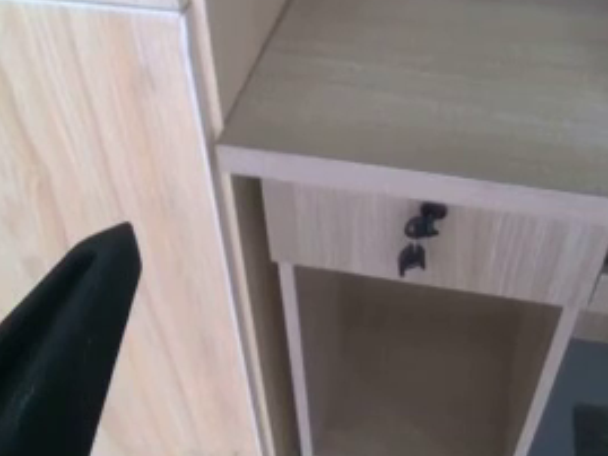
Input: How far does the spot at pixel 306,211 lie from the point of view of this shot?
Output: Around 621 mm.
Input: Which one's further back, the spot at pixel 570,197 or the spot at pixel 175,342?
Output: I think the spot at pixel 175,342.
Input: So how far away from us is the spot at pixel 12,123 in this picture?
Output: That's 609 mm.
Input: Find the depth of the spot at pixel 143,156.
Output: Somewhere near 604 mm.
